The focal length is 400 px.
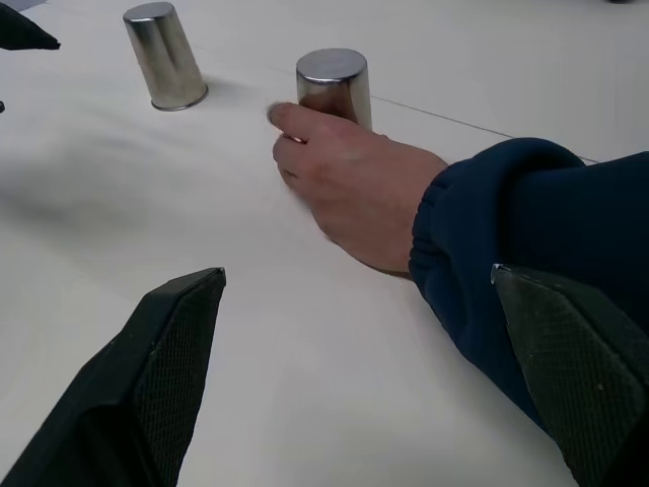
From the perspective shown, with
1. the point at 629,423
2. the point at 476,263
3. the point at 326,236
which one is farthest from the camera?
the point at 326,236

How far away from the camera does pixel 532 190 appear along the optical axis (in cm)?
13.4

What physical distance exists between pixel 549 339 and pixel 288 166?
21.1 cm

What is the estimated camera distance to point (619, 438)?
6.1 centimetres

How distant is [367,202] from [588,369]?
164mm

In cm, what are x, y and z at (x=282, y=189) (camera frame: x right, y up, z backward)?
(-2.8, 4.1, -30.5)

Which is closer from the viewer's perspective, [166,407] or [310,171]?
[166,407]

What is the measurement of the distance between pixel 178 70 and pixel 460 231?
34.4 cm

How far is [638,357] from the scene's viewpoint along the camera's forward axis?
61 mm

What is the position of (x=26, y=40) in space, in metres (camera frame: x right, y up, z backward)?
(-0.190, 0.132, -0.258)

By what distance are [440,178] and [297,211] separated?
0.131 metres

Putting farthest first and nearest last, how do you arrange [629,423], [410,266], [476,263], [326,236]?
1. [326,236]
2. [410,266]
3. [476,263]
4. [629,423]

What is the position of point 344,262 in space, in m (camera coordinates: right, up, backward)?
(0.016, -0.012, -0.252)

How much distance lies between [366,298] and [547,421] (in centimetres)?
15.2

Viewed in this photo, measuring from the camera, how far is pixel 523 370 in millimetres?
90

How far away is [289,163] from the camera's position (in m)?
0.264

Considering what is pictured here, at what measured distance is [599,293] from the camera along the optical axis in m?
0.076

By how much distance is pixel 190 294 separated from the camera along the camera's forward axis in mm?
80

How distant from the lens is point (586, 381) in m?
0.068

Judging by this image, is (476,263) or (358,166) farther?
(358,166)

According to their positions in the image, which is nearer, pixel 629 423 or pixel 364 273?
pixel 629 423

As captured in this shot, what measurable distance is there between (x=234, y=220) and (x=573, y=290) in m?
0.238

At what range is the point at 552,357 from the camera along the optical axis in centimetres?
7.8
